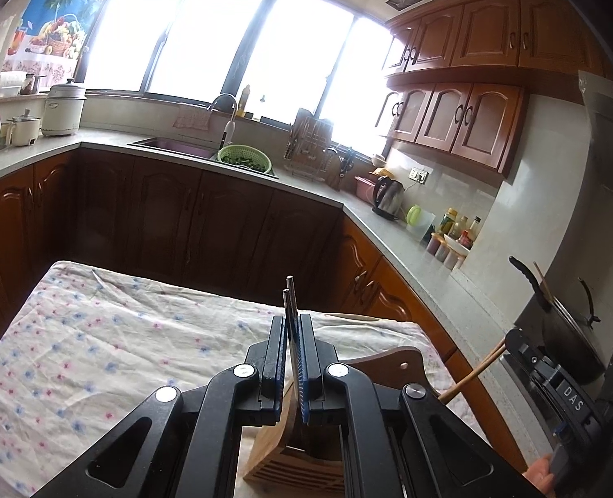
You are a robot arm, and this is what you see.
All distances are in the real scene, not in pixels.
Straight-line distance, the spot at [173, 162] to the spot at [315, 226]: 30.3 in.
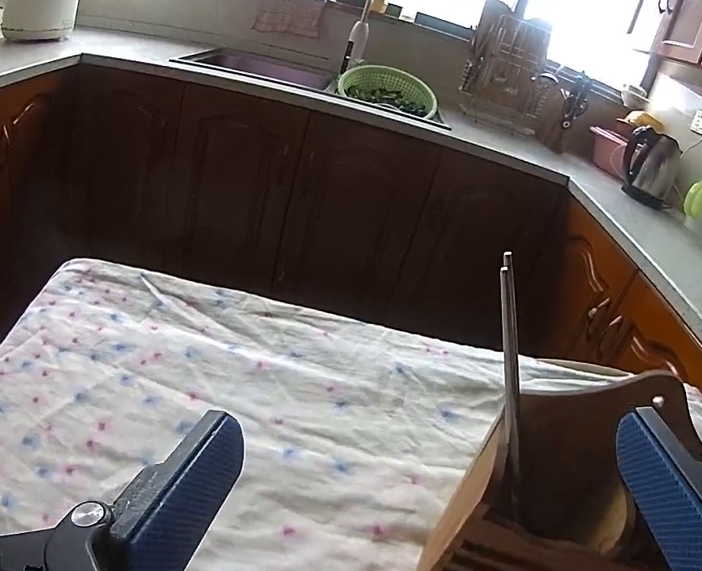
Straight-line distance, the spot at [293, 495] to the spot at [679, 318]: 28.5 in.
